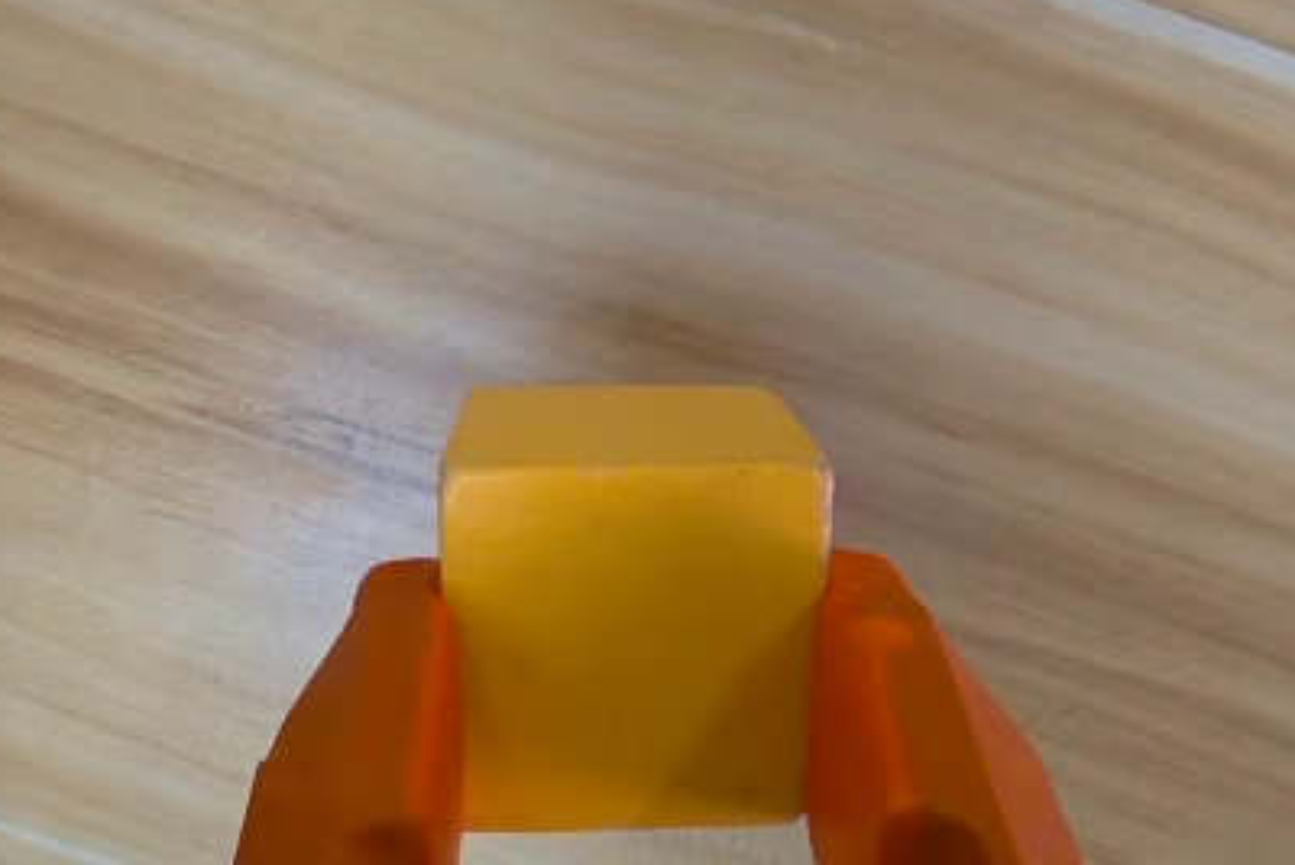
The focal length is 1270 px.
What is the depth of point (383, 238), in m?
0.23
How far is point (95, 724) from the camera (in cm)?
25.6
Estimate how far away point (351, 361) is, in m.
0.24
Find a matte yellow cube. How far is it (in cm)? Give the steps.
Location: (629, 532)
Edges: (451, 607), (814, 607)
Size in the image = 814 − 451 = 363 px
Actual size ≈ 3.8 cm
Depth = focal length × actual size ÷ size in the image = 1270 × 3.8 ÷ 363 = 13.3 cm
